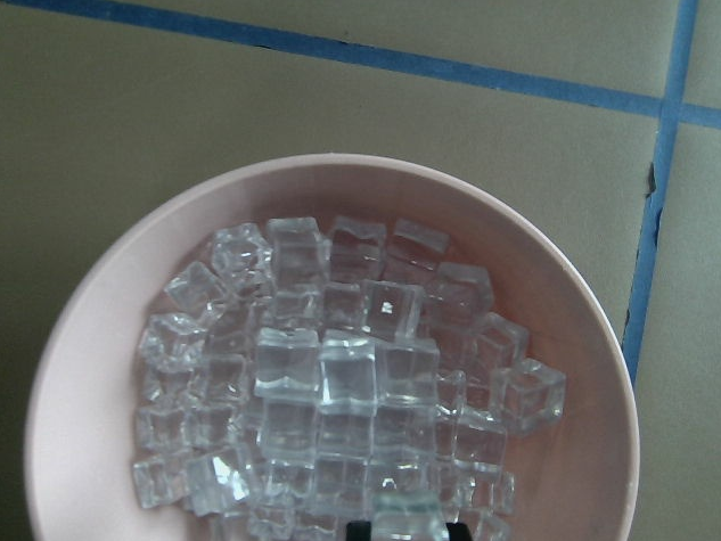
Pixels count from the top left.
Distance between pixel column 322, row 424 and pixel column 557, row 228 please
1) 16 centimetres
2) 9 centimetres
1) 16 centimetres
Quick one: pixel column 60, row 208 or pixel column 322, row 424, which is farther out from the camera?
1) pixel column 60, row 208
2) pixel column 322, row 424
1) pixel column 60, row 208
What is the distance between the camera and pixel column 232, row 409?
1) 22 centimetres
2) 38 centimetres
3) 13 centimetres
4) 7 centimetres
1) 22 centimetres
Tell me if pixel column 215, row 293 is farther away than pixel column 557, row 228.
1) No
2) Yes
1) No
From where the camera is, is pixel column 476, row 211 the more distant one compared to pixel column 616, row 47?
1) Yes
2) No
2) No
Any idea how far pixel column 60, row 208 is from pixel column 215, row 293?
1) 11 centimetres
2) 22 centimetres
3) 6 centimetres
1) 11 centimetres
